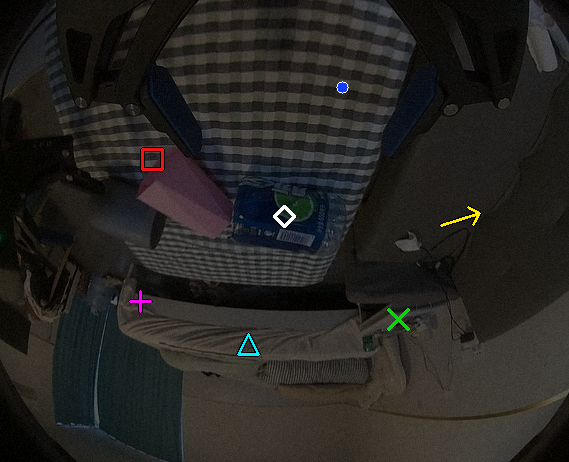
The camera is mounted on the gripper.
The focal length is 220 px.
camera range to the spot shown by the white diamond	20 cm
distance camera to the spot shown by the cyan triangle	126 cm
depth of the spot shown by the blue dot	16 cm
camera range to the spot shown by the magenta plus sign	126 cm
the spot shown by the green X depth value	96 cm
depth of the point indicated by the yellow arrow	57 cm
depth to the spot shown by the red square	21 cm
